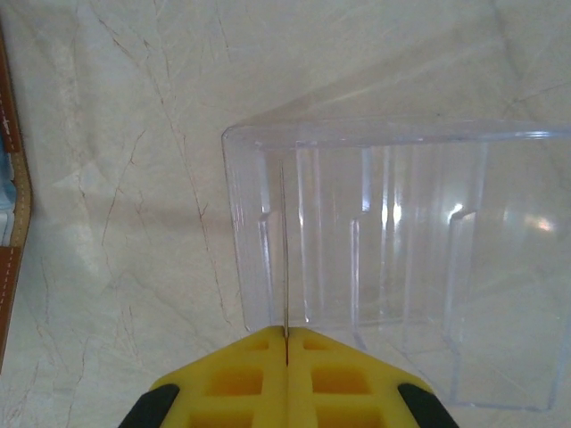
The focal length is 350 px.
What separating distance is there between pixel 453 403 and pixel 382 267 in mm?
106

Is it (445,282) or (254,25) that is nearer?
(254,25)

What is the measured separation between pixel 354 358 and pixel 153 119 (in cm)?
12.8

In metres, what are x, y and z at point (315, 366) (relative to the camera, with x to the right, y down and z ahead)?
(0.007, 0.030, 0.070)

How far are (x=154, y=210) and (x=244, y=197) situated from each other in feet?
0.140

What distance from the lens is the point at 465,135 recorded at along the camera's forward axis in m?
0.156

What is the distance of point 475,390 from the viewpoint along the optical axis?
0.206m

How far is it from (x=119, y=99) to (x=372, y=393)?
0.479 ft

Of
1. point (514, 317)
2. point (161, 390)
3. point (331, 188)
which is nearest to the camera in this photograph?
point (161, 390)

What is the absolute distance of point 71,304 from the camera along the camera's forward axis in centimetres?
18.0

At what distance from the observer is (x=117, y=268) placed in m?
0.174

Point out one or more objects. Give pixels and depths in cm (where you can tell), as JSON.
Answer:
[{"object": "clear plastic box", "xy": [419, 259]}, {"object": "thin credit card", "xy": [284, 251], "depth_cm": 17.2}]

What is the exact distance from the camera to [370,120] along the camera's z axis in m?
0.153

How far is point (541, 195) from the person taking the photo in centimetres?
16.7

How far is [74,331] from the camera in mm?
186

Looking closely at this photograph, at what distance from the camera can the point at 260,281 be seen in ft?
0.584

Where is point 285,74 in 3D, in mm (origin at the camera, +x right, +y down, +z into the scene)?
(2, -59, 147)

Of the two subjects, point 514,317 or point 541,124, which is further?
point 514,317
